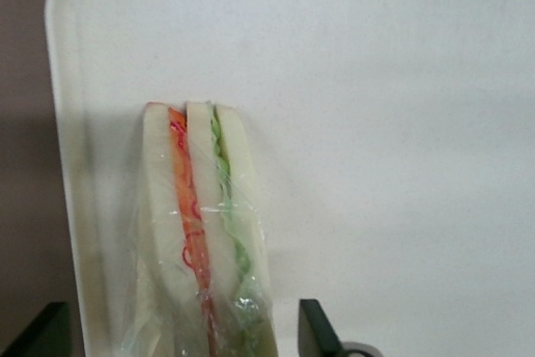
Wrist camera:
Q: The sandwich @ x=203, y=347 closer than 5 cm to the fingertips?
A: Yes
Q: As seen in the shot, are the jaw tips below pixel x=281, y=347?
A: No
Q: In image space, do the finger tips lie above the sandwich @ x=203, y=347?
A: Yes
